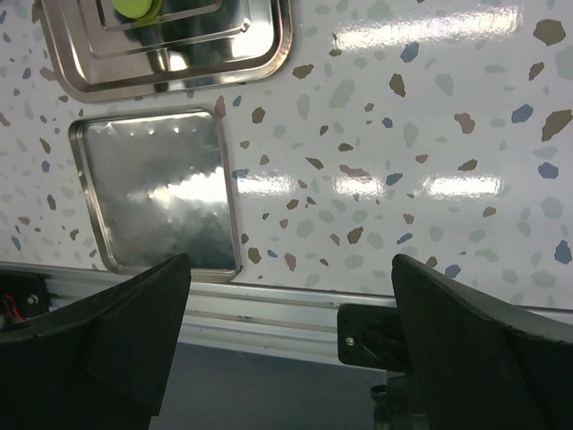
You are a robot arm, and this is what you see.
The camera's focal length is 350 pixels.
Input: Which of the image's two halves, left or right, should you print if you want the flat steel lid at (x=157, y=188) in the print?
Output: left
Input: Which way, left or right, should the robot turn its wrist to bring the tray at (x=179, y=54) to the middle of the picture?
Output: left
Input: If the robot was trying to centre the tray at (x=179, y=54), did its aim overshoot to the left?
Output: no
